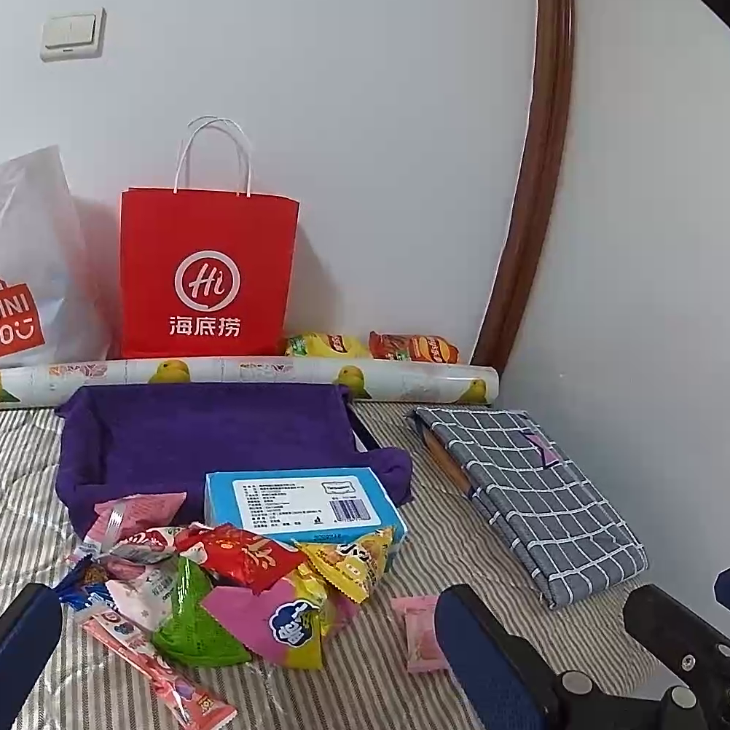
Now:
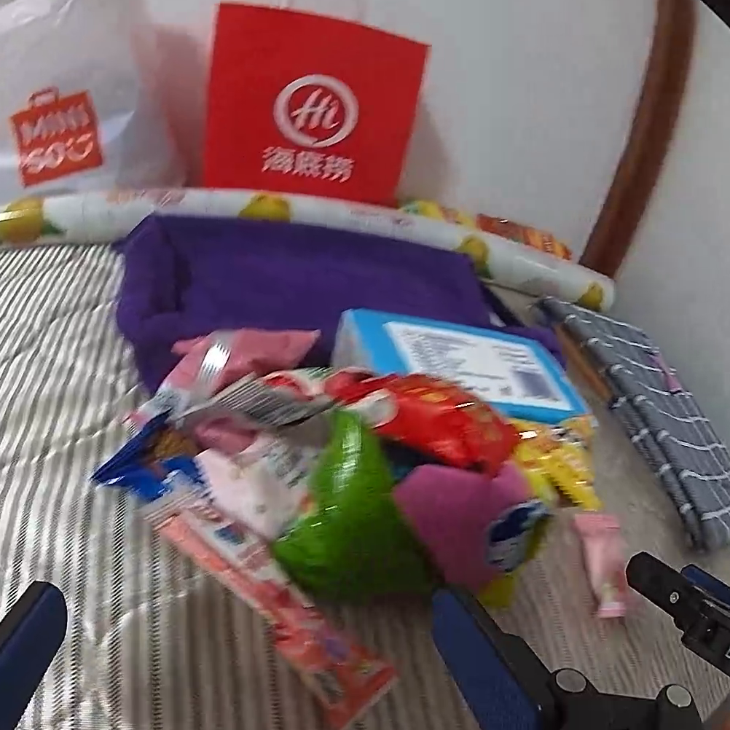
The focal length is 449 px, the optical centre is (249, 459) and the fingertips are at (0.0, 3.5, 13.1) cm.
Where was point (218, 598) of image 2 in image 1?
[121, 666]
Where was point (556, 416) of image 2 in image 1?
[358, 533]
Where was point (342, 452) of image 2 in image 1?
[181, 580]
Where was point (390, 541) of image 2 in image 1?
[212, 631]
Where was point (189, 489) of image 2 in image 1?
[102, 603]
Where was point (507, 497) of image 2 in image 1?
[278, 601]
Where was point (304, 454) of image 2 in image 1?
[173, 578]
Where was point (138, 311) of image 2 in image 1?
[71, 481]
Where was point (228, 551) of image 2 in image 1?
[119, 638]
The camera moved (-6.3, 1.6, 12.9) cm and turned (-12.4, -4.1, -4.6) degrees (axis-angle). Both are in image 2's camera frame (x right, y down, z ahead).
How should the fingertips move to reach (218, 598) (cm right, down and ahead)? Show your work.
Match in image 1: (121, 666)
Lens distortion: too large to triangulate
Depth ≈ 18.4 cm
Right of the camera ≈ -1.3 cm
Down from the camera ≈ 5.9 cm
From the fingertips = (right, down, depth) - fingertips = (-1.3, 5.9, 18.4) - (0.0, 3.5, 13.1) = (-1.3, 2.4, 5.3) cm
Between the fingers? no
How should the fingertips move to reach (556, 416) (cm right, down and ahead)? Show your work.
Match in image 1: (358, 533)
Lens distortion: too large to triangulate
Depth ≈ 21.1 cm
Right of the camera ≈ 17.5 cm
Down from the camera ≈ -2.4 cm
From the fingertips = (right, down, depth) - fingertips = (17.5, -2.4, 21.1) - (0.0, 3.5, 13.1) = (17.5, -5.9, 8.0) cm
Between the fingers? no
